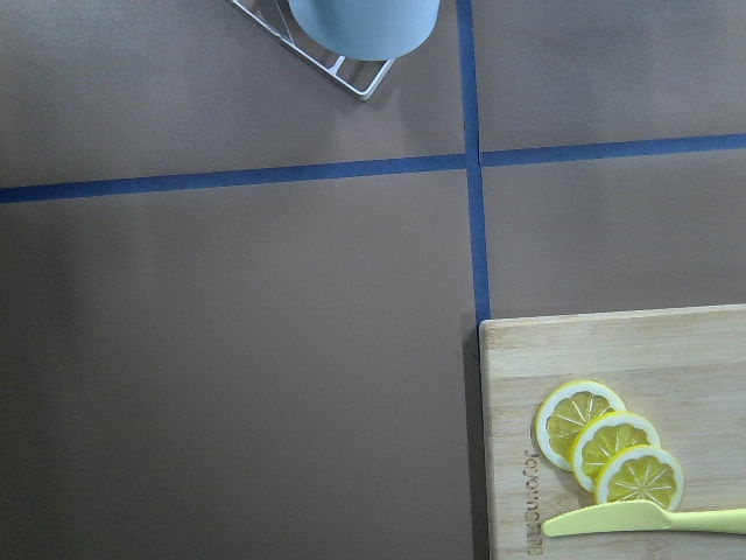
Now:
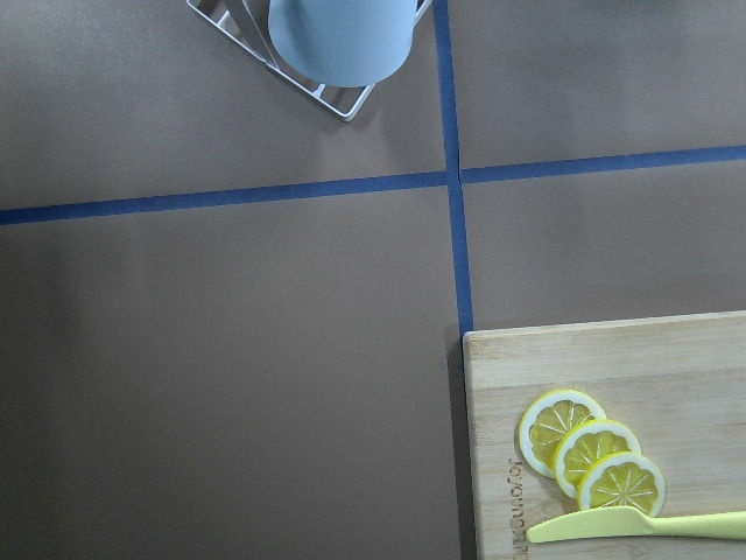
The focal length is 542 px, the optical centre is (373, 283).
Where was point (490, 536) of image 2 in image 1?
[503, 528]
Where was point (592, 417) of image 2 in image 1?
[611, 409]
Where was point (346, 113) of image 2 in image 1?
[363, 91]
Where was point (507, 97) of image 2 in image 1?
[530, 77]
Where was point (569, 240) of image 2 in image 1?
[591, 227]
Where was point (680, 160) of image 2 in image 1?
[706, 146]
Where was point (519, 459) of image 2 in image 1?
[535, 451]
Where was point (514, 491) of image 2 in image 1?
[530, 484]
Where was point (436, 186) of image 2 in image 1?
[454, 169]
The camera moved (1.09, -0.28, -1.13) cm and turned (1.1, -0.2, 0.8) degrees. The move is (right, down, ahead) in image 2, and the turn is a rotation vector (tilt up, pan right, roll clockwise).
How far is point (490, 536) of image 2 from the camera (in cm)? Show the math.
Match in image 1: (503, 528)
Lens distortion: small
With the camera's turn undone = (503, 528) rotated by (-1.1, 0.2, -0.8) degrees = (510, 539)
Shift in x = 510 - 490 = 20 px
Pixels from centre = 510 - 373 = 137 px
Depth = (focal length · move right - pixels from centre · move ahead) / shift = (542 · 1.09 - 137 · (-1.13)) / 20 = (590.78 - (-154.81)) / 20 = 745.59 / 20 = 37.3 cm
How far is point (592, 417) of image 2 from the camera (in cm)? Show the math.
Match in image 1: (611, 409)
Lens distortion: small
With the camera's turn undone = (611, 409) rotated by (-1.1, 0.2, -0.8) degrees = (616, 417)
Shift in x = 616 - 592 = 24 px
Pixels from centre = 616 - 373 = 243 px
Depth = (focal length · move right - pixels from centre · move ahead) / shift = (542 · 1.09 - 243 · (-1.13)) / 24 = (590.78 - (-274.59)) / 24 = 865.37 / 24 = 36.1 cm
